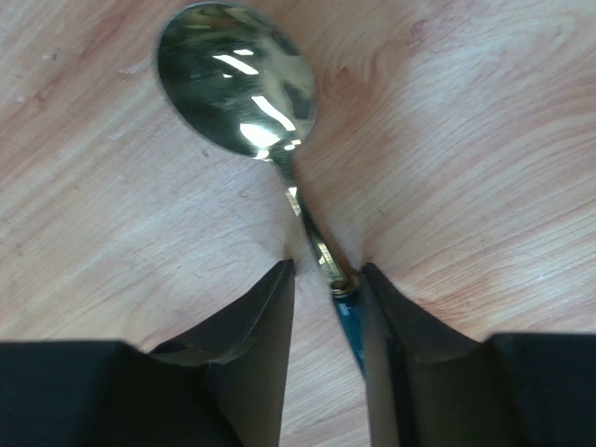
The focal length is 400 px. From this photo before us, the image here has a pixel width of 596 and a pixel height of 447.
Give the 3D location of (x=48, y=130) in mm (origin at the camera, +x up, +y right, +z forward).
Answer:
(29, -78, 130)

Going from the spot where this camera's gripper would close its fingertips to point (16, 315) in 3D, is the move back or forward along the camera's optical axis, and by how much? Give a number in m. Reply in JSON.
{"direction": "forward", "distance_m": 0.030}

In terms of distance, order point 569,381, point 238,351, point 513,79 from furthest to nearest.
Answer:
point 513,79, point 238,351, point 569,381

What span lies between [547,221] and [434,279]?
1.73 inches

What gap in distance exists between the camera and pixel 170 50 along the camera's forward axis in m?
0.098

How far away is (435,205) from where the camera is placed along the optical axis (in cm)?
13.2

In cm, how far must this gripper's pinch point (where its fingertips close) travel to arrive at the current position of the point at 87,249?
9.0

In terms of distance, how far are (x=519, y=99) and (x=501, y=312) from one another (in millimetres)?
87

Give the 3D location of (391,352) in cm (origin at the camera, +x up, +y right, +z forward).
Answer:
(-2.2, 1.6, 6.6)

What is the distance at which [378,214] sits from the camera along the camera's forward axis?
0.136 meters

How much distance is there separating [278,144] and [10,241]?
0.116 metres

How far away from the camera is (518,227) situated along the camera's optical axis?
134 millimetres

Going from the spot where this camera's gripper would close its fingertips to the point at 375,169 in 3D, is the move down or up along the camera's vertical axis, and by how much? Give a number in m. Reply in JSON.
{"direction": "up", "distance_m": 0.034}

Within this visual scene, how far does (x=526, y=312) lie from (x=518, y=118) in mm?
83

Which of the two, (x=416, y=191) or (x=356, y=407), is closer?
(x=416, y=191)

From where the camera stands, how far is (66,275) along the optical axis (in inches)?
6.48

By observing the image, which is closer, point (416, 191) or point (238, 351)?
point (238, 351)

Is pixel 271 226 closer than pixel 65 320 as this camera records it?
Yes

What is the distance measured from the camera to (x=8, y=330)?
0.186 m

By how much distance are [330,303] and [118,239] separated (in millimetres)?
84

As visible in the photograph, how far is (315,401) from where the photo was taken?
19.8 centimetres

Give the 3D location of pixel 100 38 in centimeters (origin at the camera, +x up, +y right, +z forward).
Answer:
(5.1, -5.4, 11.4)

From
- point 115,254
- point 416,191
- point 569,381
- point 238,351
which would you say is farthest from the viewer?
point 115,254

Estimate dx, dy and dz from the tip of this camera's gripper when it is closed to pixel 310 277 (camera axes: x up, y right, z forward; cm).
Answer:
(-0.4, -0.5, 0.5)

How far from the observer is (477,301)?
0.153 m

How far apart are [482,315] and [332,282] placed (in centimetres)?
6.5

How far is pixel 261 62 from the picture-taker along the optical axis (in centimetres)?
9.7
